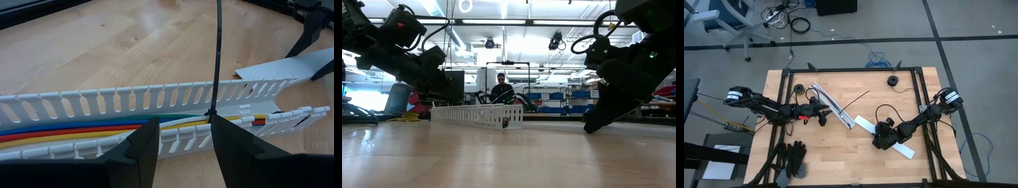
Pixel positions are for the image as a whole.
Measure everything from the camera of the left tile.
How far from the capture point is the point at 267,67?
282mm

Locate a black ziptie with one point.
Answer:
[218,52]

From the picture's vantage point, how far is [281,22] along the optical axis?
44.5 cm

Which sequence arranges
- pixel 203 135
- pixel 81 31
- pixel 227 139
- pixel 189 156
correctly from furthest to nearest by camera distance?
pixel 81 31 > pixel 189 156 > pixel 203 135 > pixel 227 139

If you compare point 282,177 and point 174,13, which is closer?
point 282,177

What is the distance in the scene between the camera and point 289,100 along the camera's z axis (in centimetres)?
23.9

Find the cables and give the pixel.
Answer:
[78, 130]

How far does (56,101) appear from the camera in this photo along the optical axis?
0.145 meters

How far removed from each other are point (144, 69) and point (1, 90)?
15.8 centimetres

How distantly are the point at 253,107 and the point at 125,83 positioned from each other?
16.8 centimetres

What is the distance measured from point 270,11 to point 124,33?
44.4 cm

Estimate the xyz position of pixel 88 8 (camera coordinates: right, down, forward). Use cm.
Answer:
(-15.7, -16.9, 32.7)

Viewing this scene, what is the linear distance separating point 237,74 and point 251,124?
13.7 centimetres

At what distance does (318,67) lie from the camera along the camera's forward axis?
299 millimetres

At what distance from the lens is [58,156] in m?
0.102

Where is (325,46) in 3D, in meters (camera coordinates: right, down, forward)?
(0.359, -0.112, 0.383)

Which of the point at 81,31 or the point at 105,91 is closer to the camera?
the point at 105,91

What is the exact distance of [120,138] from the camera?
0.352ft

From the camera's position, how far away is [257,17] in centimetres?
44.0
